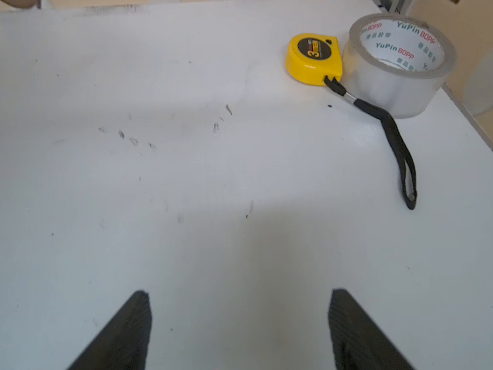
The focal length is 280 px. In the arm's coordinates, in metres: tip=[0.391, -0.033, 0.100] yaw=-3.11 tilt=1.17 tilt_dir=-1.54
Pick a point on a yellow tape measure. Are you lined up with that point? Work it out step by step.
Yellow tape measure: pixel (314, 55)
Spot straight below the gripper: (236, 348)
Offset right in the picture: about 0.073 m
Offset up in the picture: about 0.224 m
Picture right, in the arm's axes = (cos(yaw), sin(yaw)) = (cos(-3.11), sin(-3.11)) = (-1.000, -0.032)
Picture up, in the arm's axes = (-sin(yaw), cos(yaw)) = (0.032, -1.000)
Move = offset right * picture right + offset up * picture up = 0.073 * (-1.000, -0.032) + 0.224 * (0.032, -1.000) = (-0.066, -0.226) m
Target = tip + move = (0.391, -0.033) + (-0.066, -0.226) = (0.325, -0.259) m
Length of the move = sqrt((-0.066)^2 + (-0.226)^2) = 0.235 m
Lined up (within 0.02 m)? 0.235 >= 0.02, so no
